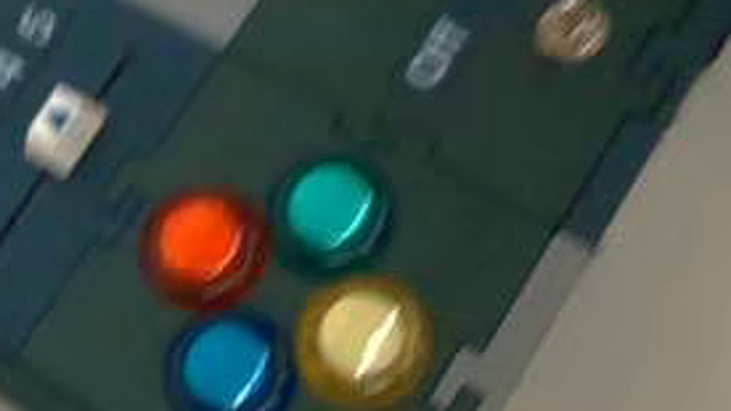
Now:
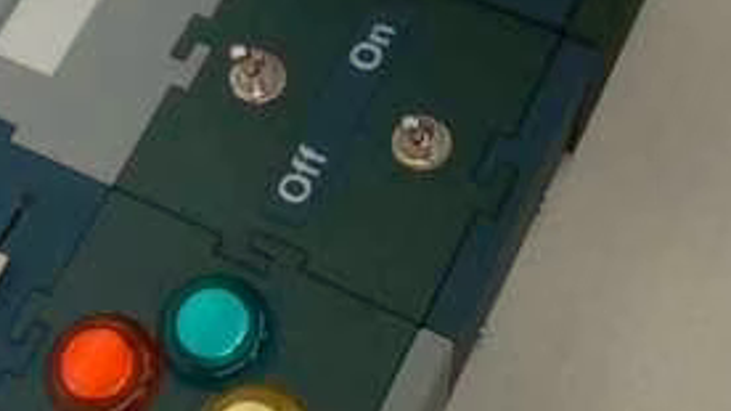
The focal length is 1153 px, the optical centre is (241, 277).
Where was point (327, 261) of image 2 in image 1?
[458, 150]
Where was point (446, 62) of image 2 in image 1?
out of view
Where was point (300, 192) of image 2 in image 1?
[434, 72]
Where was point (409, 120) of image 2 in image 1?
[559, 4]
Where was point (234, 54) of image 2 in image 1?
out of view
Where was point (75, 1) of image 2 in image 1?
out of view
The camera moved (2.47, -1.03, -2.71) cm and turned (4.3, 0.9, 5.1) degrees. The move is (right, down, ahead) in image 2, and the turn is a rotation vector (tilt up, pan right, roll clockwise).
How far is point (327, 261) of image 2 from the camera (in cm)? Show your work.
Match in image 1: (458, 150)
Lens distortion: small
Corrected for the turn = (458, 150) rotated by (-4.3, -0.9, -5.1) degrees = (430, 219)
Parallax in x = 430 - 327 = 103 px
Pixels from centre = 430 - 241 = 189 px
Depth = (focal length * move right - pixels from centre * move ahead) / parallax = (1153 * 2.47 - 189 * (-2.71)) / 103 = (2847.91 - (-512.19)) / 103 = 3360.1 / 103 = 32.6 cm
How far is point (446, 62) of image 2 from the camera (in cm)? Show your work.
Match in image 1: out of view, so can't triangulate
Depth ≈ 34.0 cm
